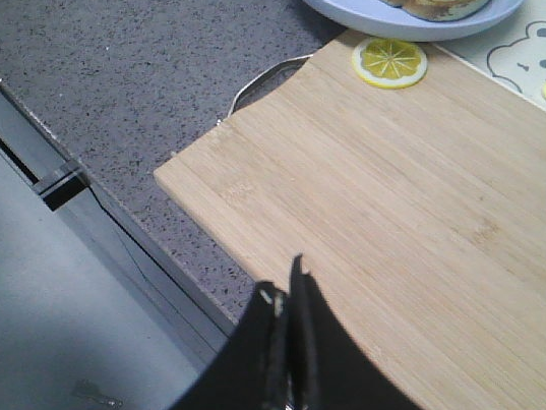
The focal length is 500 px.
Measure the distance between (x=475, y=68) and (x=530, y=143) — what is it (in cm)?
7.7

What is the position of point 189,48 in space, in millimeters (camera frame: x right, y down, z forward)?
(-72, -135, 428)

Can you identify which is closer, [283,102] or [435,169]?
[435,169]

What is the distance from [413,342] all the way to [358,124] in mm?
158

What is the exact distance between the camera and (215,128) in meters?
0.36

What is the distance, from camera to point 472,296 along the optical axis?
29.7cm

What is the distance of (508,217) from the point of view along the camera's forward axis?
1.060 feet

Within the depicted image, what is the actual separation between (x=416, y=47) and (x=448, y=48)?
0.138 feet

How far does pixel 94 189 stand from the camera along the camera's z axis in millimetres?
375

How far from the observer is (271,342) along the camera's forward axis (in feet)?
0.28

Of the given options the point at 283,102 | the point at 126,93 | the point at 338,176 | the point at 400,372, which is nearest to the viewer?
the point at 400,372

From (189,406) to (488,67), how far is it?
1.355 ft

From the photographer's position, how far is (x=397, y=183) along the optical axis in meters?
0.34

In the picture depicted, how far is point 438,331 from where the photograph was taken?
28.7cm

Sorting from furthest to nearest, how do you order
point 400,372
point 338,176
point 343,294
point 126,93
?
point 126,93, point 338,176, point 343,294, point 400,372

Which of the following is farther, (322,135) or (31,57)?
(31,57)

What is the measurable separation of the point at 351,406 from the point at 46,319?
3.854 ft

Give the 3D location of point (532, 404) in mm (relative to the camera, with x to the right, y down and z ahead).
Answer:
(135, 103, 267)

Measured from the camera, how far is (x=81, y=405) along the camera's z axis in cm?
103.0

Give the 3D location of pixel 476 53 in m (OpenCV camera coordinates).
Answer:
(0.171, -0.128, 0.417)

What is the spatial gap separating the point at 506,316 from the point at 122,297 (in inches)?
38.35

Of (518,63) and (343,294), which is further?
(518,63)

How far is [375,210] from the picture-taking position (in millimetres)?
327
